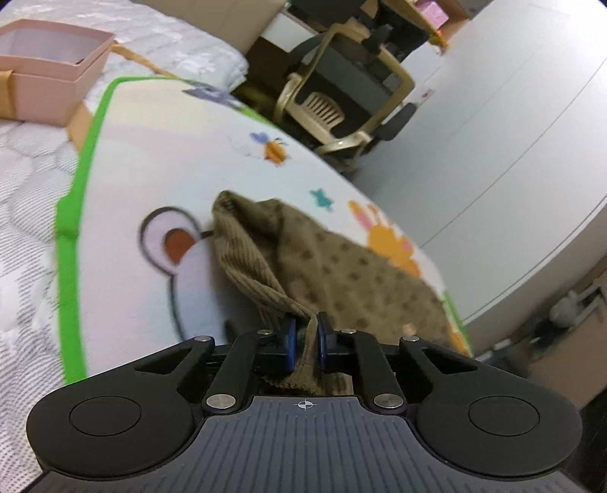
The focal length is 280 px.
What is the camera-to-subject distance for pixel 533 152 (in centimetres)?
73.6

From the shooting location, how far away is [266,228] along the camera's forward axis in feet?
0.665

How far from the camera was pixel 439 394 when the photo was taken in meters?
0.059

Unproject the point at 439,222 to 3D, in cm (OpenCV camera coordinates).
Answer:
(53.9, -11.7, 103.6)

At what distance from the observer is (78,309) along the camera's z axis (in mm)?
117

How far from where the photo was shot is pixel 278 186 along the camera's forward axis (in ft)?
1.149

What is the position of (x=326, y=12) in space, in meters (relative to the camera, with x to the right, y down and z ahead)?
(0.119, -1.332, 1.148)

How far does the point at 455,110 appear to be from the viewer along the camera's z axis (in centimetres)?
111.2

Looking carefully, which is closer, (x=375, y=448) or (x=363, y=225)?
(x=375, y=448)

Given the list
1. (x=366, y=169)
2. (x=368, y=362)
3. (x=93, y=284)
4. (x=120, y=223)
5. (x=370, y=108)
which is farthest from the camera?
(x=366, y=169)

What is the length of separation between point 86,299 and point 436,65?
5.847 ft

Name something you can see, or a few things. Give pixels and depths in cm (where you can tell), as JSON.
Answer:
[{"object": "olive-brown corduroy shirt", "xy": [342, 273]}, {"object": "pink open box", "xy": [49, 68]}, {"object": "beige office chair", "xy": [342, 102], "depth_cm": 108.9}, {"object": "cartoon play mat", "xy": [125, 212], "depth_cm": 17.8}]

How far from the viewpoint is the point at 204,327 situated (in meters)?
0.170

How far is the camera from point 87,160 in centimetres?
17.4

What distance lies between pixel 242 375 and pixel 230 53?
1.034 m

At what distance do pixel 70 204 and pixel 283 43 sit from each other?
128.2 cm

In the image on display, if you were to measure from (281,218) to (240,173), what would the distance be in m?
0.135

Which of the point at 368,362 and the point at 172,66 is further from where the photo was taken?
the point at 172,66
